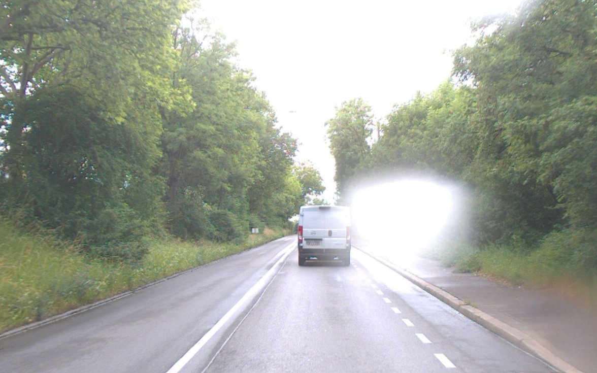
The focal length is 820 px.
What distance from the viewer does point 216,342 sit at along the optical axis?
36.9 ft

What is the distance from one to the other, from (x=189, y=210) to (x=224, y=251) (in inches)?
149

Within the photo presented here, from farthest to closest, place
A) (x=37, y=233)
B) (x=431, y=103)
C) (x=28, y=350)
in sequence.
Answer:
(x=431, y=103), (x=37, y=233), (x=28, y=350)

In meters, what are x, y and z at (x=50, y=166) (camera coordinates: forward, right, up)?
(25.20, -7.47, 0.57)

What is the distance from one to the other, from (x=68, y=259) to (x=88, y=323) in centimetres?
627

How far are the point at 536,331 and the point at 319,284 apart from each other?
10997mm

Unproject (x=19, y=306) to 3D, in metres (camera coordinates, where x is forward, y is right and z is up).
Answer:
(14.64, -4.91, -2.02)

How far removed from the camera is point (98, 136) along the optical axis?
25.6 meters

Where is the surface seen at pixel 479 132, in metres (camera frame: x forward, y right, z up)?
(28.53, 6.33, 1.81)

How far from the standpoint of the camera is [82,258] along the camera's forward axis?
858 inches

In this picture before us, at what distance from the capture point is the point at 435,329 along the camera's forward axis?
12.9m

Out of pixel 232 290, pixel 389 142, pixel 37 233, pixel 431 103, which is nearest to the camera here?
pixel 232 290

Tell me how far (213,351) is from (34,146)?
16.7 metres

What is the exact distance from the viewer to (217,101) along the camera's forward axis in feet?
151

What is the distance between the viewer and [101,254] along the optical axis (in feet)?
76.9

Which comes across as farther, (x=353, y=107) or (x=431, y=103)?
(x=353, y=107)

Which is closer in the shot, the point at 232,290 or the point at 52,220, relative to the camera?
the point at 232,290

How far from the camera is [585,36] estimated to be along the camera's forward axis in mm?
17710

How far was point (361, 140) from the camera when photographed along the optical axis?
7677 cm

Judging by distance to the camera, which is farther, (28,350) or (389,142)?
(389,142)

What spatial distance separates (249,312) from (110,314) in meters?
3.46

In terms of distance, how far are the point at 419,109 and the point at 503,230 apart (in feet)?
54.8

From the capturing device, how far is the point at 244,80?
60.4 metres
